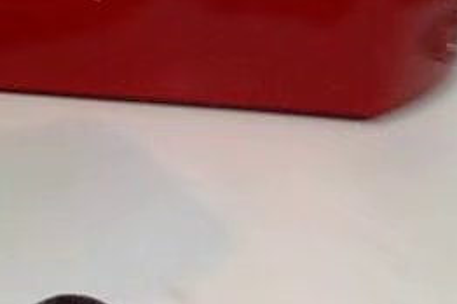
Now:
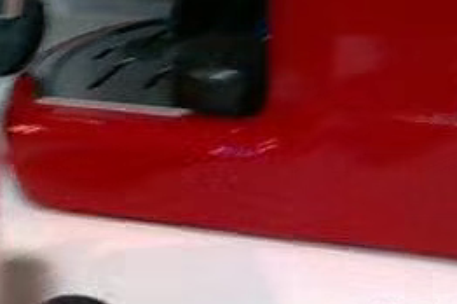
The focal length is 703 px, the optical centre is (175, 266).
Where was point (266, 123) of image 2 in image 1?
out of view
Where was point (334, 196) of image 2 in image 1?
[164, 46]
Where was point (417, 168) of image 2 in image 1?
[246, 10]
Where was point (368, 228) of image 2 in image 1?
[203, 80]
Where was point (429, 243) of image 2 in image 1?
[265, 94]
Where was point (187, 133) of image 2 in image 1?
out of view
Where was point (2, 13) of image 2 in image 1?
out of view
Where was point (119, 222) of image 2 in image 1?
out of view
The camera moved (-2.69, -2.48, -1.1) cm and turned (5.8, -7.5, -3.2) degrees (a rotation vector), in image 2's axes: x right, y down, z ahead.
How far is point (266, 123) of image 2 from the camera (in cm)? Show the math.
Match in image 1: out of view, so can't triangulate
Depth ≈ 25.8 cm
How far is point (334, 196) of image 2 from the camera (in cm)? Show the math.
Match in image 1: (164, 46)
Lens distortion: small
With the camera's turn undone = (164, 46) rotated by (-5.8, 7.5, 3.2) degrees = (266, 123)
Parallax in y = 123 - 196 = -73 px
Pixels from centre = 123 - 266 = -143 px
Depth = (focal length · move down - pixels from centre · move ahead) / parallax = (703 · (-2.48) - (-143) · (-1.1)) / (-73) = (-1743.44 - 157.3) / (-73) = -1900.74 / (-73) = 26.0 cm
